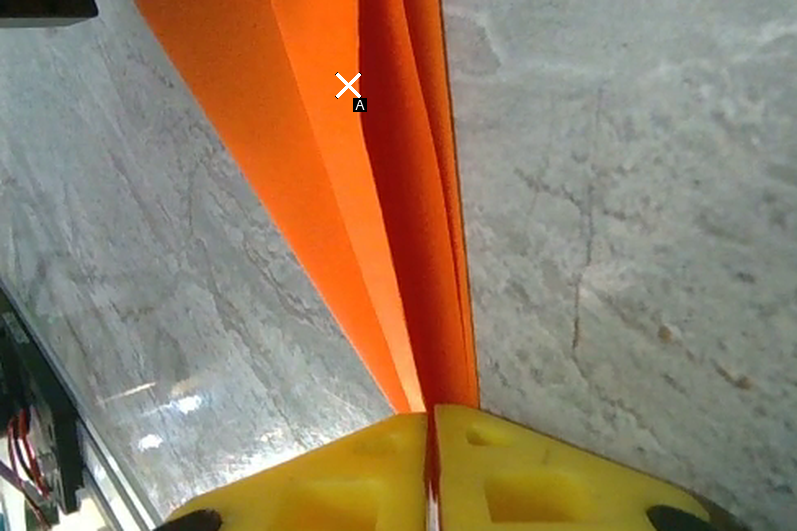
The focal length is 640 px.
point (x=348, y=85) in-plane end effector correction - left 1 inch; up 2 inches
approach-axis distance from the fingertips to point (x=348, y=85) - 1 inch
